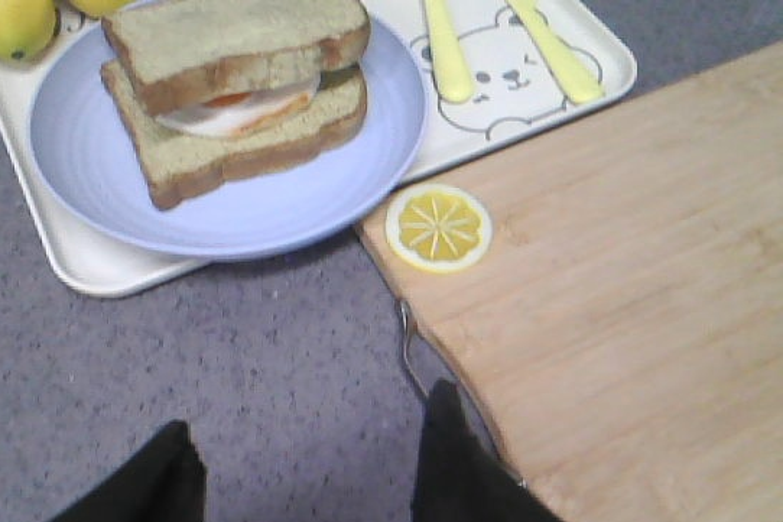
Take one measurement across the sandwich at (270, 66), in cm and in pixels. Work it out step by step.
Physical size ≈ 14.9 cm
Edge pixels: (119, 117), (369, 33)
Size in pixels = √((369 − 119)² + (117 − 33)²) = 264 px
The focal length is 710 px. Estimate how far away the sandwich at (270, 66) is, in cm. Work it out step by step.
Distance from the camera = focal length × physical size ÷ size in pixels = 710 × 14.9 ÷ 264 = 40.1 cm
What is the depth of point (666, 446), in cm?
32.5
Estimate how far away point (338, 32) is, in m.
0.38
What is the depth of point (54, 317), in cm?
37.7
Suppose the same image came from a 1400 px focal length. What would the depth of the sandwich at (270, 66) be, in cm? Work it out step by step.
Distance from the camera = focal length × physical size ÷ size in pixels = 1400 × 14.9 ÷ 264 = 79.0 cm
